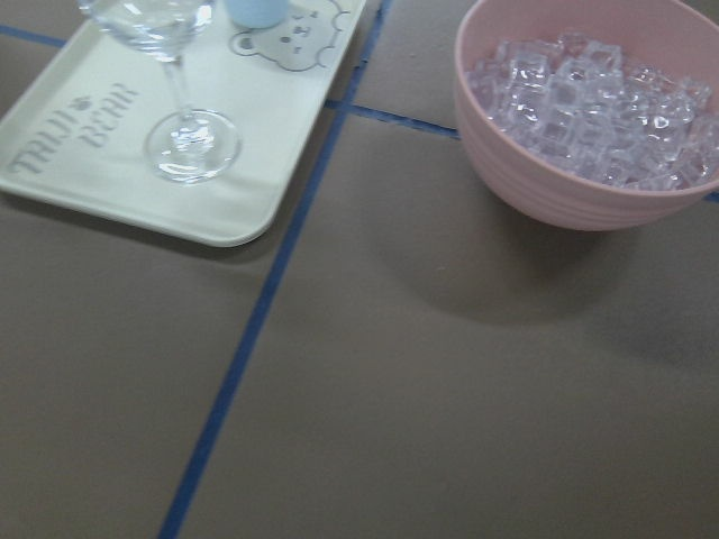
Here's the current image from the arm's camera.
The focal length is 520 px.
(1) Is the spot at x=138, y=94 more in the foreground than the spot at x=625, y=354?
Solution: Nope.
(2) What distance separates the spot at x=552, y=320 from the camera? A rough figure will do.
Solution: 35cm.
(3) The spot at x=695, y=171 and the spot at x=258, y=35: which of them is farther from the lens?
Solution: The spot at x=258, y=35.
